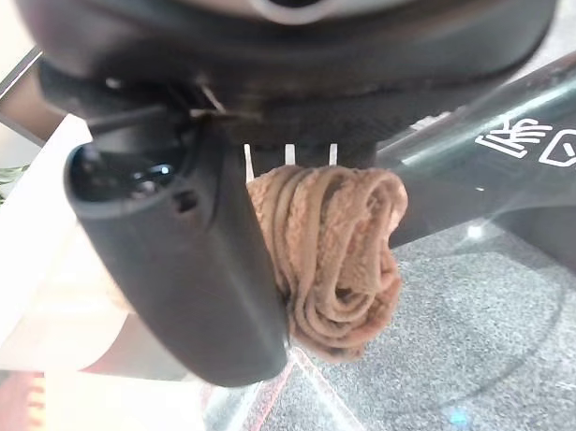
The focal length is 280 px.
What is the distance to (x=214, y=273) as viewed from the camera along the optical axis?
0.207ft

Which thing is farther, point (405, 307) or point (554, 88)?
point (405, 307)

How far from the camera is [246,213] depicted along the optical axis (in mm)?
67

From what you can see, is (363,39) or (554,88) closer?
(363,39)

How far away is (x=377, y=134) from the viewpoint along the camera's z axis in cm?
7.0

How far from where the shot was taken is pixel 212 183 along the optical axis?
57 millimetres

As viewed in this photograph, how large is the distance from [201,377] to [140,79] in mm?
76

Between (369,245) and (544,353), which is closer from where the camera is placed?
(369,245)

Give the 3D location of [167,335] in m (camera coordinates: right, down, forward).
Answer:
(-0.030, 0.030, 0.070)

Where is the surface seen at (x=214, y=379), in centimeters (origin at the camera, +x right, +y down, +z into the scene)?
(-2.2, 4.8, 8.1)

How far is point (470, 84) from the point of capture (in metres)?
0.056

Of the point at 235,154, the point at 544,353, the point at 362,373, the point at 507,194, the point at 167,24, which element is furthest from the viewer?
the point at 362,373

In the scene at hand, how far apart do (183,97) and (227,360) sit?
0.067m

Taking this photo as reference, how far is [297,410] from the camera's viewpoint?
1.506 feet

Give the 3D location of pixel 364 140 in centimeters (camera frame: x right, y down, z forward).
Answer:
(2.0, -1.9, 7.3)

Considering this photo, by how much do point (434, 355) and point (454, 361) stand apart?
0.026m

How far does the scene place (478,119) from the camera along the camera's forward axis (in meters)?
0.167

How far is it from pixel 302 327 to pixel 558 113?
171mm

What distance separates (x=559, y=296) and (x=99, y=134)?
1.699 ft

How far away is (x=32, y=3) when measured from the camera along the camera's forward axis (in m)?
0.040

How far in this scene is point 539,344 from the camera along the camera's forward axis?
1.173 ft

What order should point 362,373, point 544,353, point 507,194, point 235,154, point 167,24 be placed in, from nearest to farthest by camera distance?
point 167,24
point 235,154
point 507,194
point 544,353
point 362,373

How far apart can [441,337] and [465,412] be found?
0.093m
